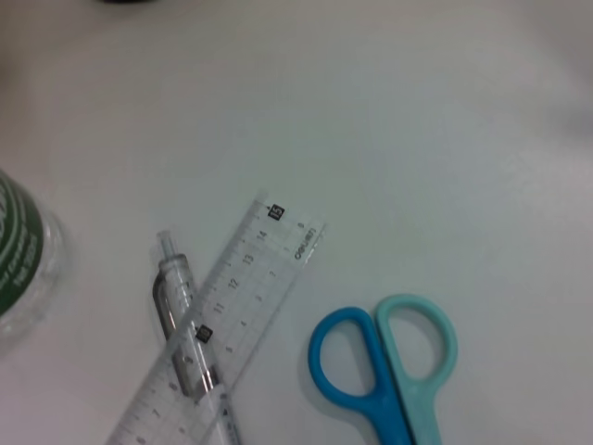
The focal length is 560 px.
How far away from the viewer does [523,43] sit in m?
0.234

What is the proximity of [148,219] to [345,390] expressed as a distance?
94 mm

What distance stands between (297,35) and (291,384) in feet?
0.460

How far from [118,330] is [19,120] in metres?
0.095

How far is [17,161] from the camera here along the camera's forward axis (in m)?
0.219

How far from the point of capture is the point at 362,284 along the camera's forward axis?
201 mm

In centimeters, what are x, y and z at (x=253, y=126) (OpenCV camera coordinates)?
(-1.5, -3.9, 22.2)

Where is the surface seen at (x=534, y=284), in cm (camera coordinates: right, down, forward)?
(8.6, 2.1, 20.0)

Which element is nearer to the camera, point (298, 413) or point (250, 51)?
point (298, 413)

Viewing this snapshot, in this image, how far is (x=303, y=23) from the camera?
9.39 inches

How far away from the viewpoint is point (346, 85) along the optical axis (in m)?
0.227

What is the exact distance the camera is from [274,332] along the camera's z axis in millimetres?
195

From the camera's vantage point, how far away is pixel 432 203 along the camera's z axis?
0.210m

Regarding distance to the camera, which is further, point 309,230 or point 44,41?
point 44,41

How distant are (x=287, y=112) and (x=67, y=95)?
0.089 metres

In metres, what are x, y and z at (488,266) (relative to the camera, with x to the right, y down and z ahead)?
(0.071, 0.015, 0.203)

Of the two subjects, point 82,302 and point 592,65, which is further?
point 592,65

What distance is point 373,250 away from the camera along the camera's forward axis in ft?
0.671

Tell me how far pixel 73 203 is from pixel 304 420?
115 mm

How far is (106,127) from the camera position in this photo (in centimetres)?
22.3
